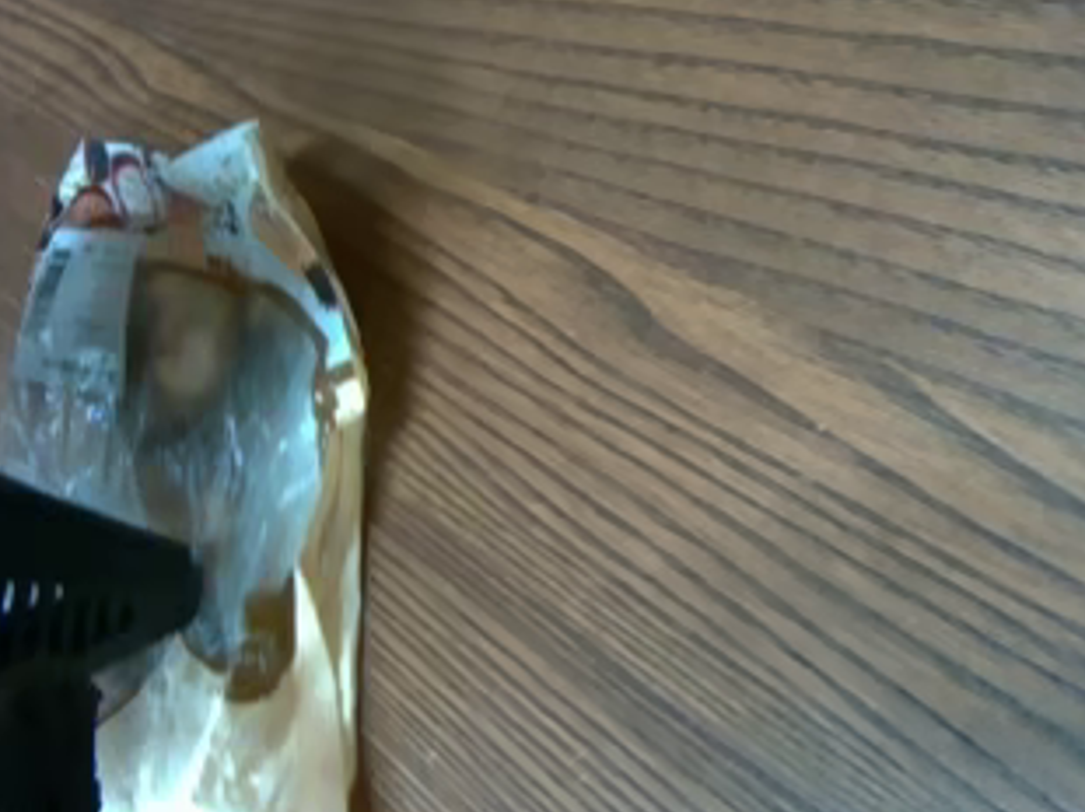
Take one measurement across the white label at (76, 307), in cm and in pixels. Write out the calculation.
Physical span ≈ 3.7 cm
Edges: (66, 388), (86, 231)
Span in the image = √((86 − 66)² + (388 − 231)²) = 158 px
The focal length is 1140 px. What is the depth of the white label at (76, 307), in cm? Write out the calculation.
Depth = focal length × physical span / span in the image = 1140 × 3.7 / 158 = 26.7 cm
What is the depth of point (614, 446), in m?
0.21
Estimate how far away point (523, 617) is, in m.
0.23
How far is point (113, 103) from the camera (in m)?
0.34
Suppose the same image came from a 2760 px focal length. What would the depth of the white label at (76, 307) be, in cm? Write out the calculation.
Depth = focal length × physical span / span in the image = 2760 × 3.7 / 158 = 64.6 cm
